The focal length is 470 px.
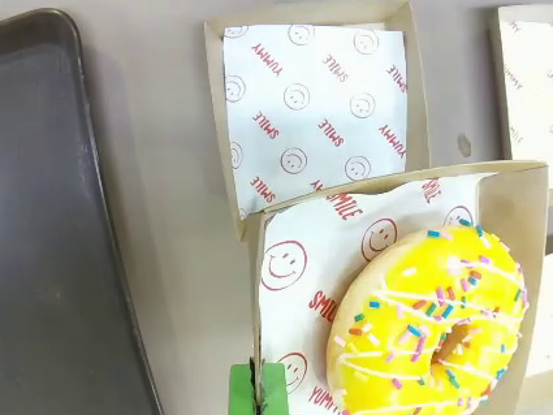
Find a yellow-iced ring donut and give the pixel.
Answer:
[389,344]

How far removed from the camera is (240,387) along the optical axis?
0.410 feet

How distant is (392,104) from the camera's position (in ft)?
1.035

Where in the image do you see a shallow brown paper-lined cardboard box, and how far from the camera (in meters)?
[292, 273], 0.139 meters

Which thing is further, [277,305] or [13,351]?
[13,351]

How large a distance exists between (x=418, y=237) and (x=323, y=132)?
0.183 meters

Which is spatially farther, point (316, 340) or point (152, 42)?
point (152, 42)

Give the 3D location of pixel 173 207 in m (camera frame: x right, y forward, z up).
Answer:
(-0.072, 0.324, 0.001)

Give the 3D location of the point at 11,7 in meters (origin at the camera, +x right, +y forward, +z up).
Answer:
(-0.191, 0.284, 0.150)

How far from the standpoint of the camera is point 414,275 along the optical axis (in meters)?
0.142

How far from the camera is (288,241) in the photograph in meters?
0.136

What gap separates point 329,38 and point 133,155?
0.510 feet

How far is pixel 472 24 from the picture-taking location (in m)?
0.307

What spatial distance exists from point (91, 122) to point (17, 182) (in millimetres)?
75

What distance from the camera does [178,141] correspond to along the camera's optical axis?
0.314 metres

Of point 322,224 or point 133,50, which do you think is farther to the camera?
point 133,50

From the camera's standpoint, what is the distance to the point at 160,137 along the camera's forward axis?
0.313m

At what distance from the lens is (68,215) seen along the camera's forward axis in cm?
31.7
